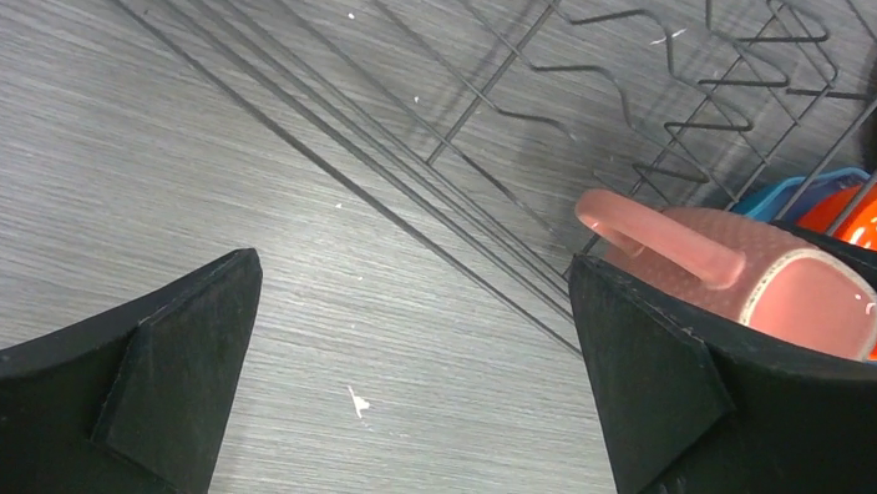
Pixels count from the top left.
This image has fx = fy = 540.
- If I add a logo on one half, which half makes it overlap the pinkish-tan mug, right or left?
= right
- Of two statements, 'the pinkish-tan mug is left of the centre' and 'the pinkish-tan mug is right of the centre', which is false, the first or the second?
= the first
